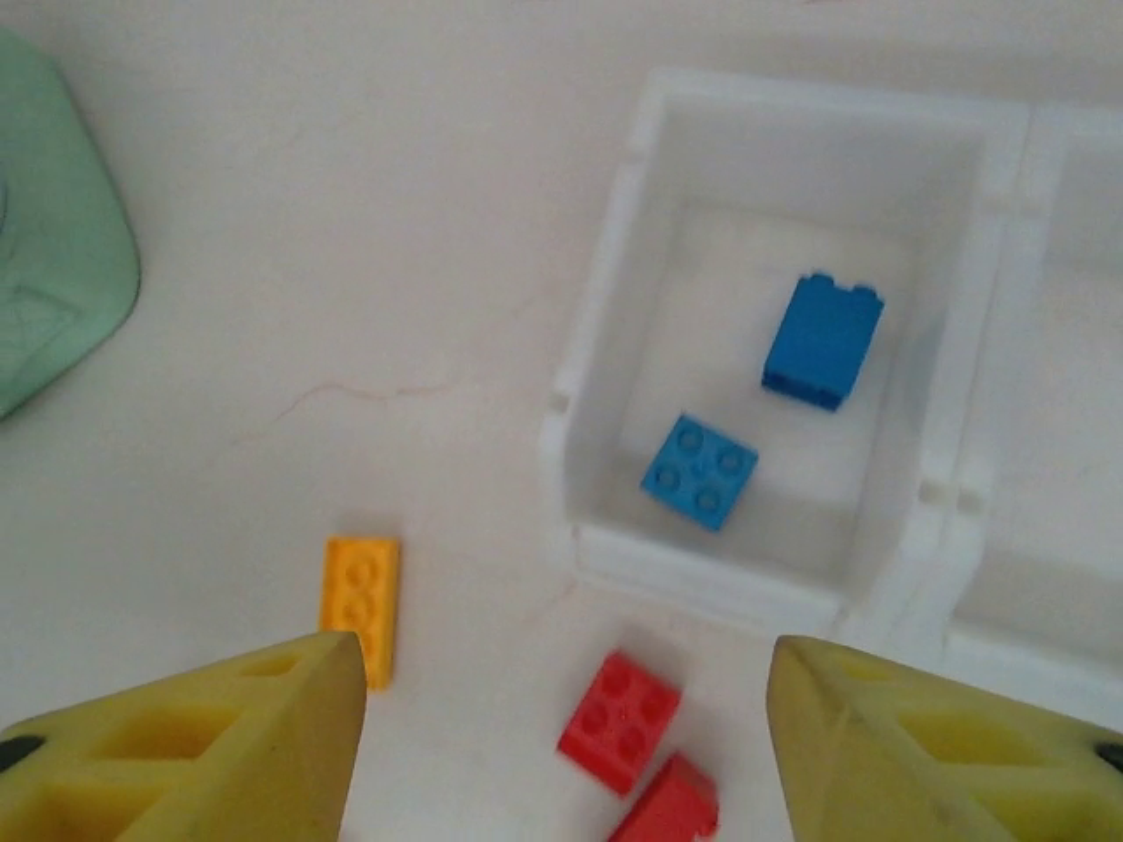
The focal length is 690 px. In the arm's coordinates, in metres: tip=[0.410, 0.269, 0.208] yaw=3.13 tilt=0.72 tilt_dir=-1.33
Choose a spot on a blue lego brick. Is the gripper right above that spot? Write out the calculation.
Blue lego brick: at (699, 472)
Going straight down, the gripper lands at: (663, 611)
Gap right in the image ≈ 0.015 m
Gap up in the image ≈ 0.048 m
Image right, in the arm's axes = (cos(yaw), sin(yaw)) = (cos(3.13), sin(3.13)) = (-1.000, 0.012)
Image up, in the arm's axes = (-sin(yaw), cos(yaw)) = (-0.012, -1.000)
Move = gap right * image right + gap up * image up = 0.015 * (-1.000, 0.012) + 0.048 * (-0.012, -1.000) = (-0.016, -0.048) m
Target = tip + move = (0.410, 0.269) + (-0.016, -0.048) = (0.394, 0.221) m
Distance to move = sqrt((-0.016)^2 + (-0.048)^2) = 0.051 m
Lined up (within 0.02 m)? 0.051 >= 0.02, so no
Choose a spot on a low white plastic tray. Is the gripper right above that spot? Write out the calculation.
Low white plastic tray: at (883, 534)
Going straight down, the gripper lands at: (663, 611)
Gap right in the image ≈ 0.071 m
Gap up in the image ≈ 0.025 m
Image right, in the arm's axes = (cos(yaw), sin(yaw)) = (cos(3.13), sin(3.13)) = (-1.000, 0.012)
Image up, in the arm's axes = (-sin(yaw), cos(yaw)) = (-0.012, -1.000)
Move = gap right * image right + gap up * image up = 0.071 * (-1.000, 0.012) + 0.025 * (-0.012, -1.000) = (-0.071, -0.024) m
Target = tip + move = (0.410, 0.269) + (-0.071, -0.024) = (0.339, 0.245) m
Distance to move = sqrt((-0.071)^2 + (-0.024)^2) = 0.075 m
Lined up (within 0.02 m)? 0.075 >= 0.02, so no
